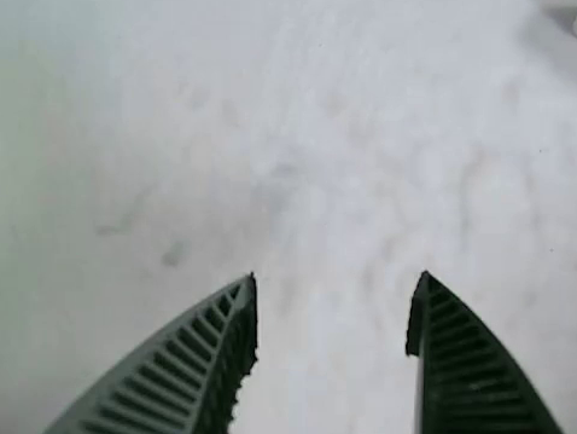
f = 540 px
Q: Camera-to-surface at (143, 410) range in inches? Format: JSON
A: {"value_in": 3.5}
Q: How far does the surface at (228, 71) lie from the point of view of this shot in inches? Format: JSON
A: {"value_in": 8.5}
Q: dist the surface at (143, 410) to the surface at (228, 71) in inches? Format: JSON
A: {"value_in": 6.1}
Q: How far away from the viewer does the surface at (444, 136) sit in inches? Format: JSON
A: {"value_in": 8.1}
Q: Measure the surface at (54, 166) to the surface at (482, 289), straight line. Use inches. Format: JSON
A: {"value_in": 6.4}
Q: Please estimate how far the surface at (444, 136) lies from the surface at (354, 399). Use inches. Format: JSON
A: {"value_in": 3.9}
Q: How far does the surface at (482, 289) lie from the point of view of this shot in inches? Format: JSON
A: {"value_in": 7.4}
